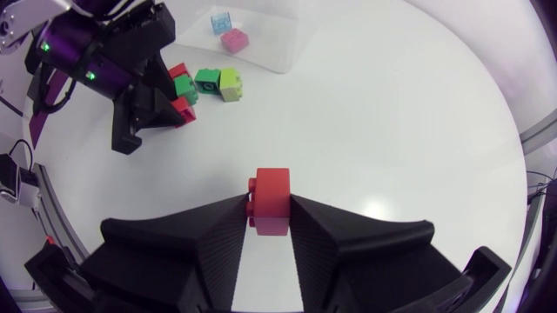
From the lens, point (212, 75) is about 22.8 cm away.
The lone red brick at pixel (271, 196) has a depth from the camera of 10.2 cm.
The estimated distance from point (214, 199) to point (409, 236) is 20.1 cm.
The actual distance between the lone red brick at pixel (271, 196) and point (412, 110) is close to 26.1 cm.
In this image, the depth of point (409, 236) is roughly 3.7 cm.
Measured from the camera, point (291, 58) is 26.9 cm away.
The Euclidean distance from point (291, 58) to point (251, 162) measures 16.3 cm.
